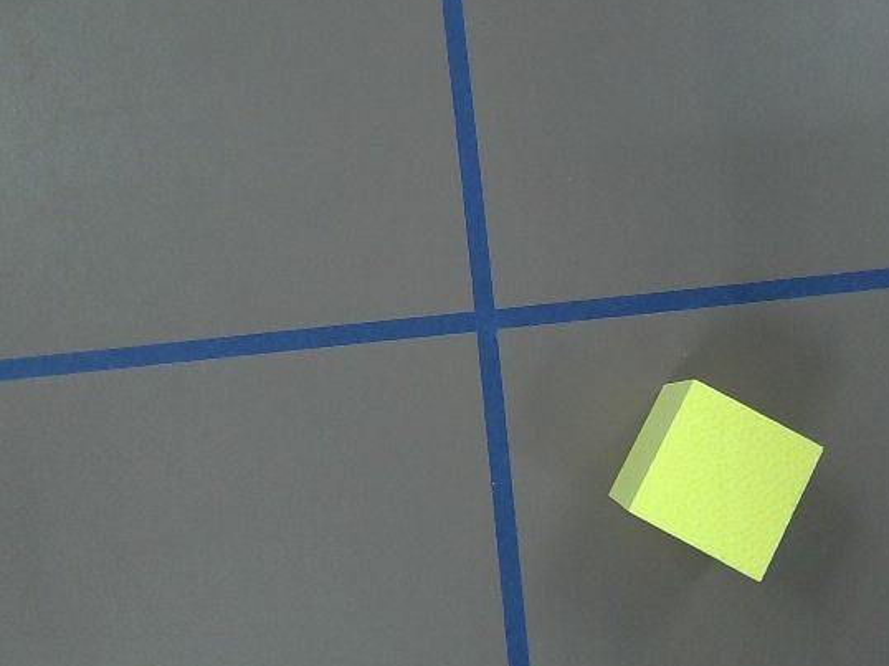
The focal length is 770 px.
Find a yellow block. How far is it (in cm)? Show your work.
Position in the image: (717, 478)
Opposite edges: (638, 434), (792, 515)
Size in pixels = √((792 - 638)² + (515 - 434)²) = 174 px
True size ≈ 7.5 cm
Distance = focal length · true size / size in pixels = 770 · 7.5 / 174 = 33.2 cm
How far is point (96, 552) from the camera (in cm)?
36.2
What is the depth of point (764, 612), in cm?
37.0
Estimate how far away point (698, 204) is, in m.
0.383
